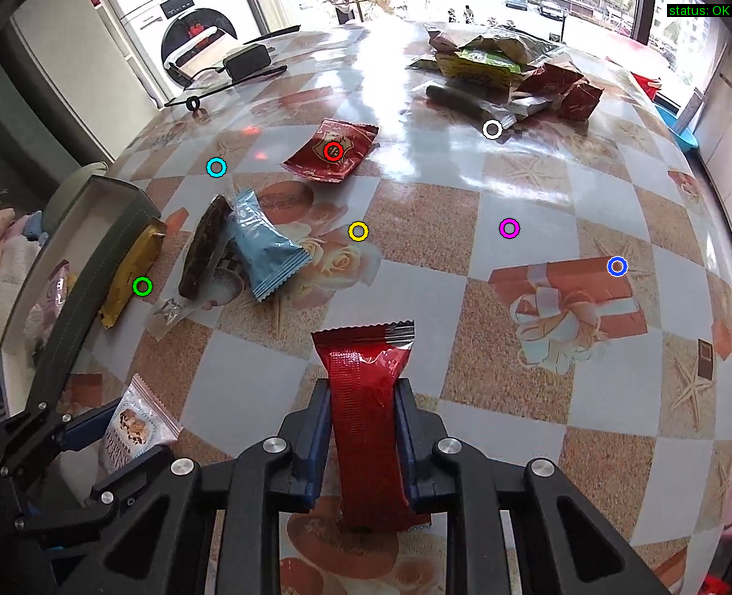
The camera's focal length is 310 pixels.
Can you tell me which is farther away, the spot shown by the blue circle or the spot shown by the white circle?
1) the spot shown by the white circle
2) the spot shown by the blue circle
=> 1
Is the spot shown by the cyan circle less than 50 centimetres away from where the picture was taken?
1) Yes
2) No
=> 1
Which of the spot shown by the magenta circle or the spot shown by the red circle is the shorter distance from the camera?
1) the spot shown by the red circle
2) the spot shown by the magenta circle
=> 2
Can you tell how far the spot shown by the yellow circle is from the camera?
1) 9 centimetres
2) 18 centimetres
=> 2
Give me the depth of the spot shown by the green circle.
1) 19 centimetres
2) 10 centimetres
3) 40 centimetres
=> 1
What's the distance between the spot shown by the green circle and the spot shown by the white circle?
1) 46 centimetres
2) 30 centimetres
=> 2
